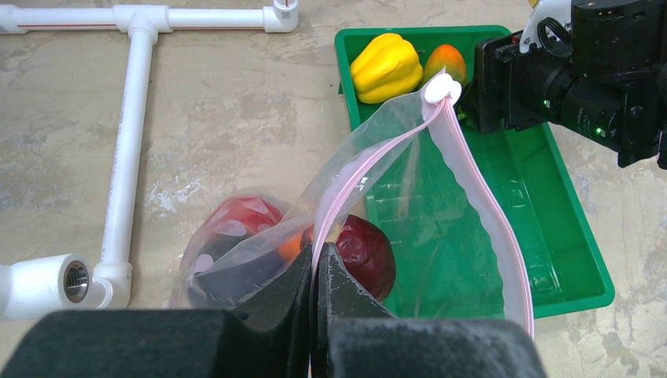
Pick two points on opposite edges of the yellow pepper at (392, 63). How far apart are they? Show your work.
True span ≈ 8.3 cm
Edges: (352, 78), (417, 55)
Apparent span = √((417 − 352)² + (78 − 55)²) = 69 px
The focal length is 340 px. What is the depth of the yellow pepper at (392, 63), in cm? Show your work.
Depth = focal length × true span ÷ apparent span = 340 × 8.3 ÷ 69 = 40.9 cm
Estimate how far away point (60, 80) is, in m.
0.43
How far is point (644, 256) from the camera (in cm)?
43.2
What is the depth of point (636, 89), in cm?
23.0
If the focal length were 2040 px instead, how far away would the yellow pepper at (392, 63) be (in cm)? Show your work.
Depth = focal length × true span ÷ apparent span = 2040 × 8.3 ÷ 69 = 245.4 cm
